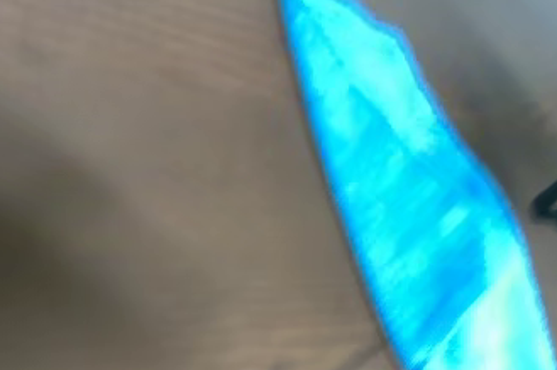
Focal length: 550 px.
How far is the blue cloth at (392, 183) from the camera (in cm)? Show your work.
True span ≈ 10.6 cm
Edge pixels: (337, 204), (471, 155)
Span in the image = sqrt((471 - 337)^2 + (204 - 155)^2) = 143 px
Depth = focal length * true span / span in the image = 550 * 10.6 / 143 = 40.8 cm
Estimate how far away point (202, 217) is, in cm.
31.9
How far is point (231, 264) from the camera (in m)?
0.319
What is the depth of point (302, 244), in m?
0.357
